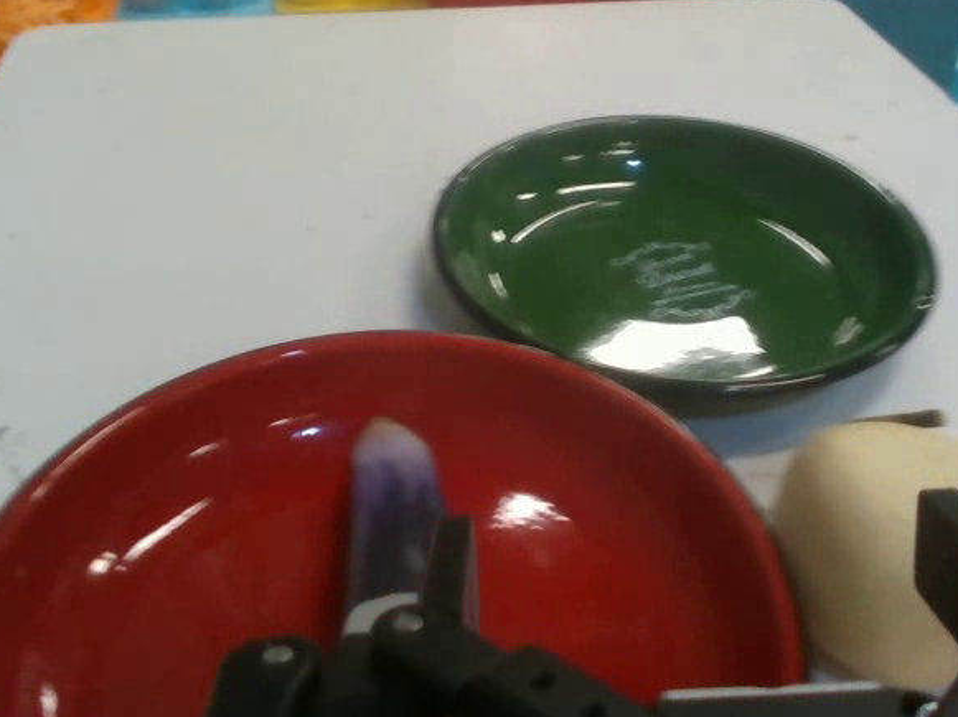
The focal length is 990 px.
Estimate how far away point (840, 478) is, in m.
0.295
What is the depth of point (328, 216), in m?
0.511
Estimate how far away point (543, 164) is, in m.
0.513
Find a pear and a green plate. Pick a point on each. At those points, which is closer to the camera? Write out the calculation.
Pear: pixel (878, 528), depth ≈ 28.0 cm
Green plate: pixel (523, 183), depth ≈ 50.3 cm
Compare the depths: 28.0 < 50.3
Answer: pear
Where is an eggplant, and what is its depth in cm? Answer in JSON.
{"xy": [386, 493], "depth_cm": 32.1}
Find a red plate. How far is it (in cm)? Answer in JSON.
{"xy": [178, 511], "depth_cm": 34.1}
